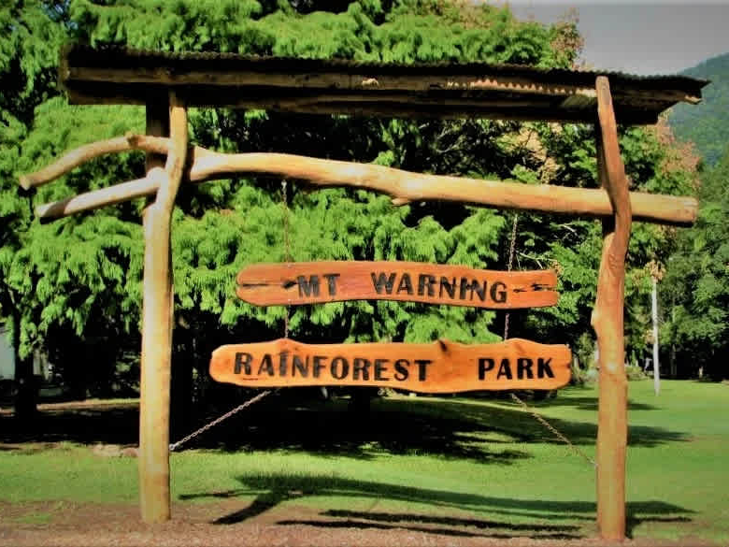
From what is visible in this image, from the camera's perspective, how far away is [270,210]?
15.4 meters

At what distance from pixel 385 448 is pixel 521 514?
9625mm

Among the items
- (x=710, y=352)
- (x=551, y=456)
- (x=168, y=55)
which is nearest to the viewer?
(x=168, y=55)

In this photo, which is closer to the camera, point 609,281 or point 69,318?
point 609,281

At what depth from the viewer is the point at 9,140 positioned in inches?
608

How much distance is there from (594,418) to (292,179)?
85.4 ft

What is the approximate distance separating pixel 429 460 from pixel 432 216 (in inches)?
188

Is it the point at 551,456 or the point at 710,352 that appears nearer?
the point at 551,456

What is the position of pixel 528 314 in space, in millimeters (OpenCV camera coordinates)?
(5119, 1283, 27968)

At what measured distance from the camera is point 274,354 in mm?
7298

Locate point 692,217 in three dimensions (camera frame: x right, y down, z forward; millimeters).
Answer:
(2874, -492, 7853)

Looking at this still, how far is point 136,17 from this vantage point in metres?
15.9

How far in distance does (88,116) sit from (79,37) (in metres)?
1.87

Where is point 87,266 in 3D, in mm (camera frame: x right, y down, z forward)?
(-4347, -103, 14106)

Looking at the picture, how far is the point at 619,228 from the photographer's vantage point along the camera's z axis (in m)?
7.57

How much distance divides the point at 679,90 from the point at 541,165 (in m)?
16.8

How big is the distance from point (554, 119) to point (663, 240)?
25.3 metres

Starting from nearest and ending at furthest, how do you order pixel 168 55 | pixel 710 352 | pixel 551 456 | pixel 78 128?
pixel 168 55, pixel 78 128, pixel 551 456, pixel 710 352

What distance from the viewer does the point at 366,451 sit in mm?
18422

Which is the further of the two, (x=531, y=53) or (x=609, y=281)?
(x=531, y=53)

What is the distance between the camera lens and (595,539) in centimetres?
747

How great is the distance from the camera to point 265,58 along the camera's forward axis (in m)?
7.21

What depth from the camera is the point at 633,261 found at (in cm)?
2834
